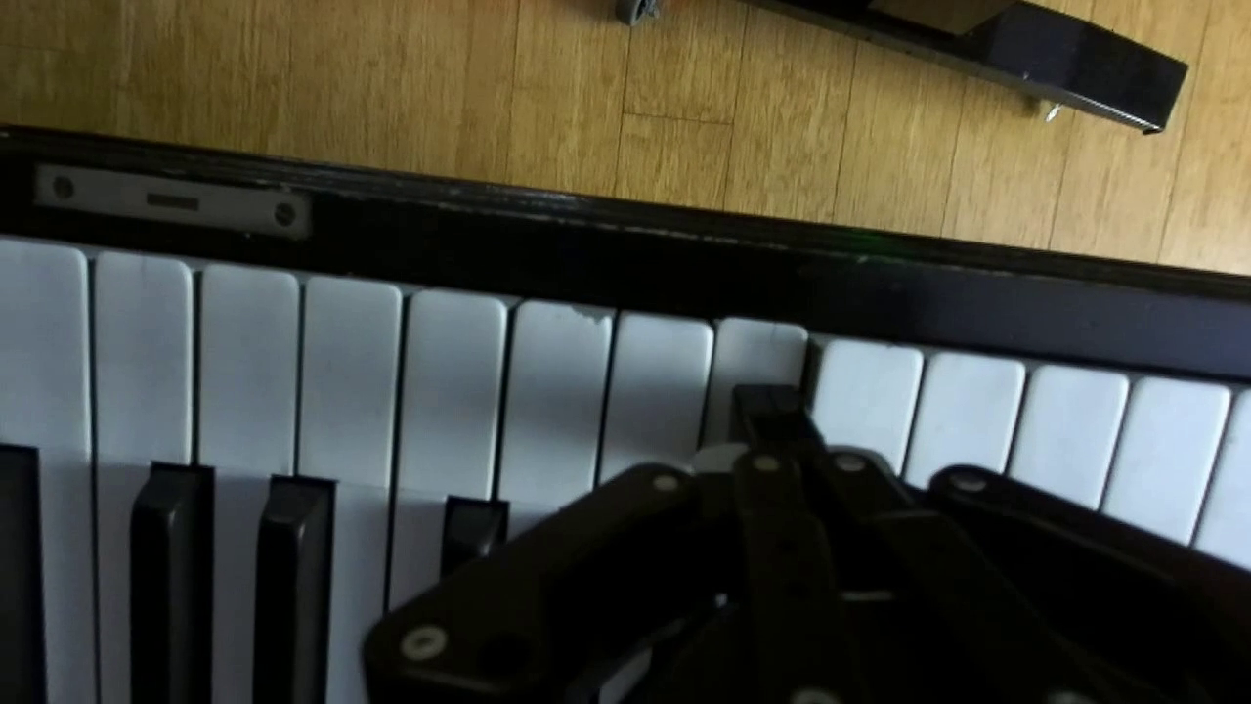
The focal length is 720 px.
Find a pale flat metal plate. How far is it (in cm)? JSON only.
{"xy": [172, 200], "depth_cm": 17.7}
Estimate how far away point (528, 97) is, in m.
0.860
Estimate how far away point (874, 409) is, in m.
0.165
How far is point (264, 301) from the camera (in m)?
0.163
